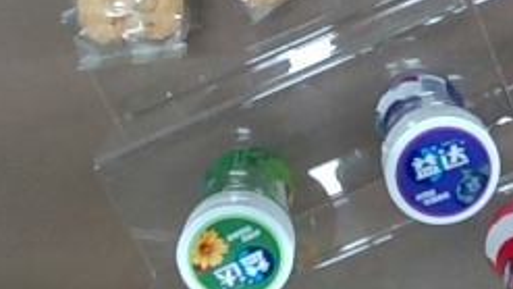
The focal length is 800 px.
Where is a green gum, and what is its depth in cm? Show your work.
Pixel: (235, 235)
Endpoints: (196, 208), (293, 255)
Size in pixels = √((293 - 196)² + (255 - 208)²) = 108 px
Physical size ≈ 5.1 cm
Depth = focal length × physical size / size in pixels = 800 × 5.1 / 108 = 37.8 cm
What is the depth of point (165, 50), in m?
0.478
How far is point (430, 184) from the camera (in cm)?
37.7
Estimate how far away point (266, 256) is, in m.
0.380
